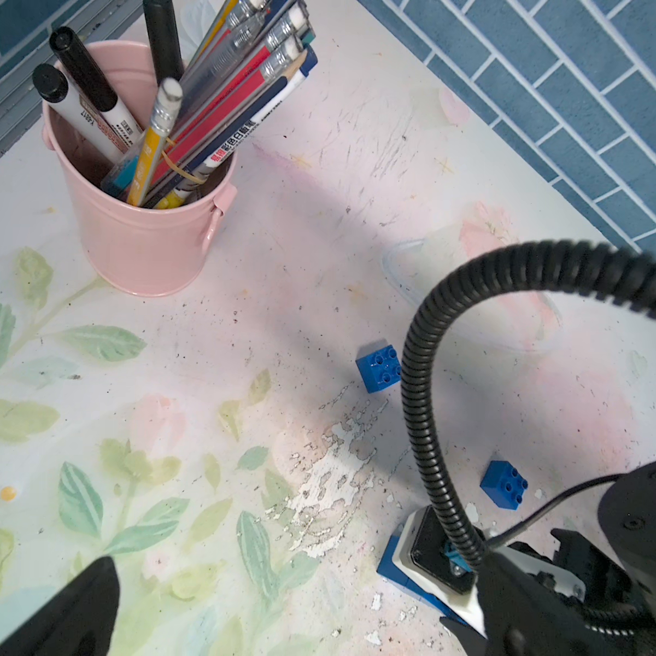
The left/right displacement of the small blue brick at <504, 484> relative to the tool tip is 200 millimetres right.
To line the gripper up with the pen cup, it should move 92 millimetres left and 40 millimetres up.
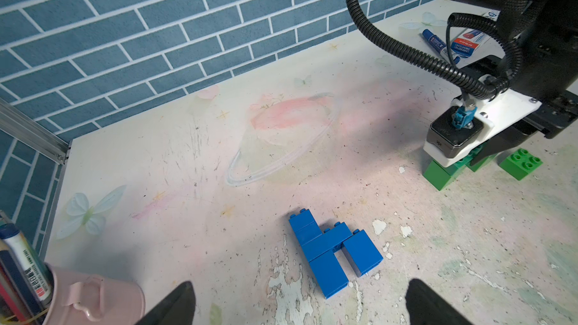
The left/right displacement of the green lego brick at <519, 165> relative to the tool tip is 310 millimetres right.
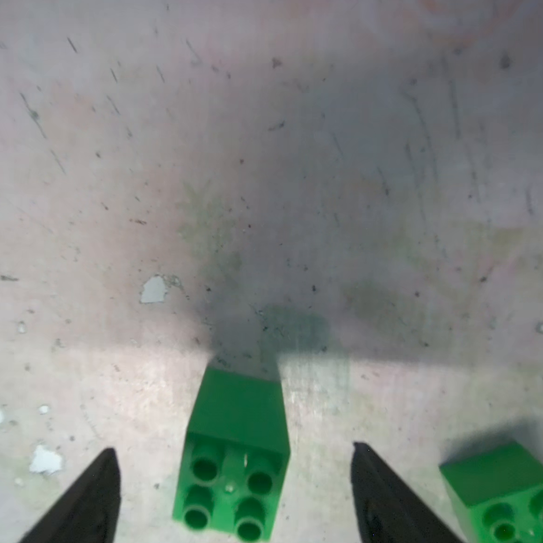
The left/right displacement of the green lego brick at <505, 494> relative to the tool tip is 98 millimetres right.
